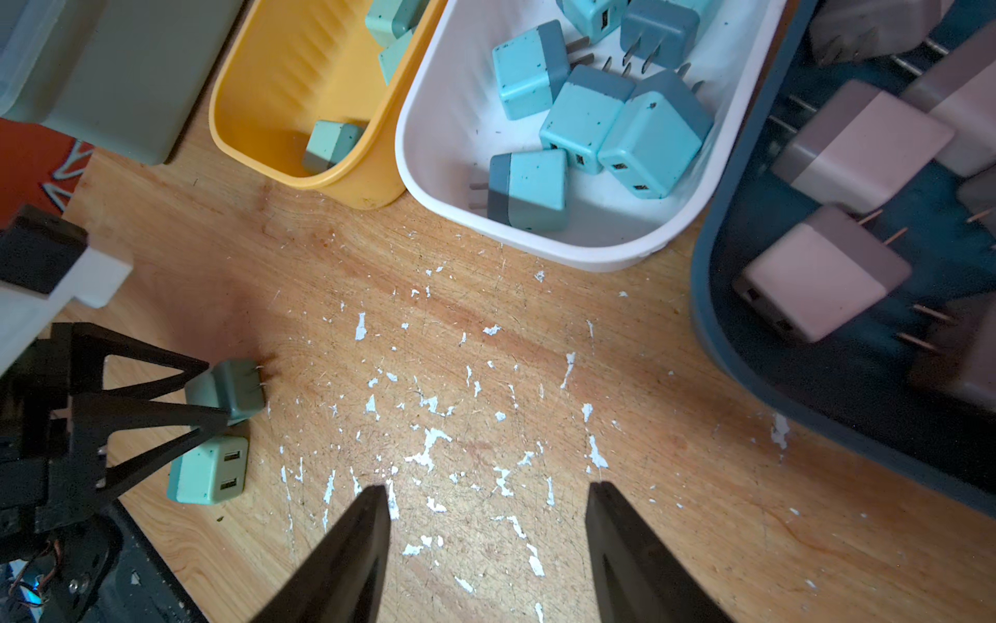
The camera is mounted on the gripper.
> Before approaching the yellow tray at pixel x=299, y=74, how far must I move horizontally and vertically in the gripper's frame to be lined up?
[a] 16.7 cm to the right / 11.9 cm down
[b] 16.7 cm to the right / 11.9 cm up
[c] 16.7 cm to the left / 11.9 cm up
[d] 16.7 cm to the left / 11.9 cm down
c
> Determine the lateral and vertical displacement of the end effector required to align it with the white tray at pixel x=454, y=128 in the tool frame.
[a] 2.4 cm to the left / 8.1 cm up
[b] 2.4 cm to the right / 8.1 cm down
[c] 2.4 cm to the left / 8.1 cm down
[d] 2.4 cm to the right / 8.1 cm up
a
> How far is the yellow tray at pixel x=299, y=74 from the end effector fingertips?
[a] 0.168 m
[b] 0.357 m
b
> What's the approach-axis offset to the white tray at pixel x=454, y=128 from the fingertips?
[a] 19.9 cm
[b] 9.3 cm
a
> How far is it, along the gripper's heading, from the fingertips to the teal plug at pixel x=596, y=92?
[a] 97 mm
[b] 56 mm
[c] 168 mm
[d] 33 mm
c
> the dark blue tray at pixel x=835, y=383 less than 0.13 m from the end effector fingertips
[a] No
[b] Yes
a
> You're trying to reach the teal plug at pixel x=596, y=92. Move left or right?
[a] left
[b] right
b
